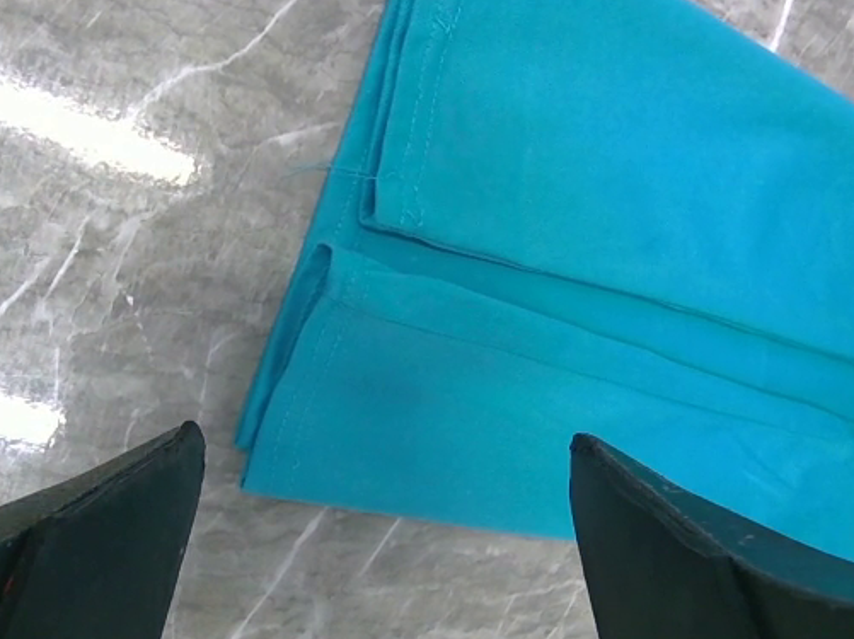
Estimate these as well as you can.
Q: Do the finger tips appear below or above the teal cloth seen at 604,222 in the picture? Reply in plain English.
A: In the picture, the finger tips are below the teal cloth seen at 604,222.
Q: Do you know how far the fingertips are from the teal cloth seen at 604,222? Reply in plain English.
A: Distance is 0.167 meters.
